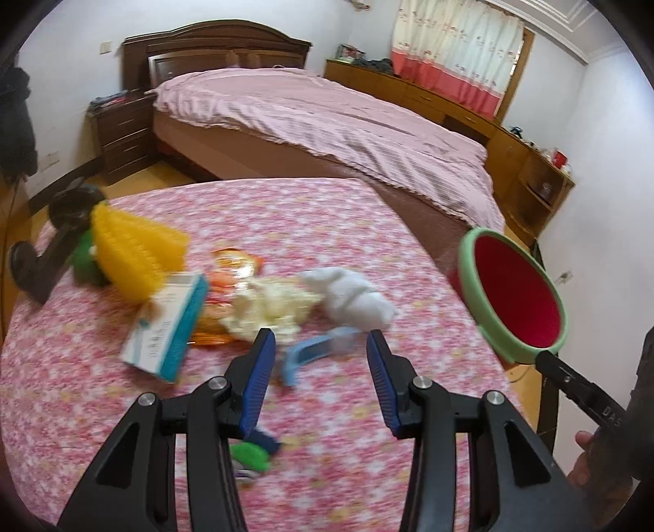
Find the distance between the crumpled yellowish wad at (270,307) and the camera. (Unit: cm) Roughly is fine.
18
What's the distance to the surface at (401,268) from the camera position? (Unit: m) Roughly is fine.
0.29
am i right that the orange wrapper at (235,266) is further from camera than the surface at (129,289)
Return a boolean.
True
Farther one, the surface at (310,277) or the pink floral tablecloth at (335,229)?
pink floral tablecloth at (335,229)
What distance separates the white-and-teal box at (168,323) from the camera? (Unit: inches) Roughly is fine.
6
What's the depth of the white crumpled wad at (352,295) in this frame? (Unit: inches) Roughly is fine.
8
